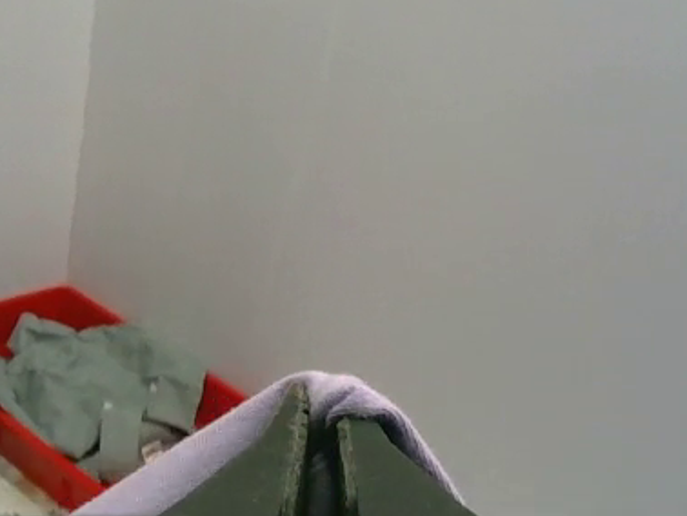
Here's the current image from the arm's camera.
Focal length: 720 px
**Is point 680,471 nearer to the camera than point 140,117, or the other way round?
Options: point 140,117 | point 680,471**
point 680,471

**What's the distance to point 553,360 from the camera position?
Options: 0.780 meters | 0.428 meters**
0.780 meters

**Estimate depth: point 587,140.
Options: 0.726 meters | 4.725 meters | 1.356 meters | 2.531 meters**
0.726 meters

